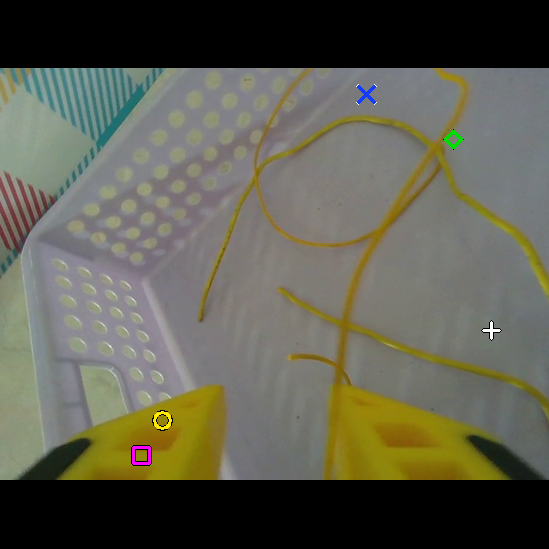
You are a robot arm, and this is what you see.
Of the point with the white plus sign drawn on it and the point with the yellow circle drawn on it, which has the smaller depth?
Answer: The point with the yellow circle drawn on it
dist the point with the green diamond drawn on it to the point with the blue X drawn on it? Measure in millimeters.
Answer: Roughly 68 millimeters
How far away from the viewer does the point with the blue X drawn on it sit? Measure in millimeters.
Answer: Roughly 215 millimeters
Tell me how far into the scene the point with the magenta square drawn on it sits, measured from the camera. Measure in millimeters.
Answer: Roughly 59 millimeters
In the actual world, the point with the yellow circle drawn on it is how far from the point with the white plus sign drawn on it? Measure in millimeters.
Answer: Roughly 135 millimeters
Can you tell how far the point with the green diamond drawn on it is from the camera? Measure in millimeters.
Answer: Roughly 177 millimeters
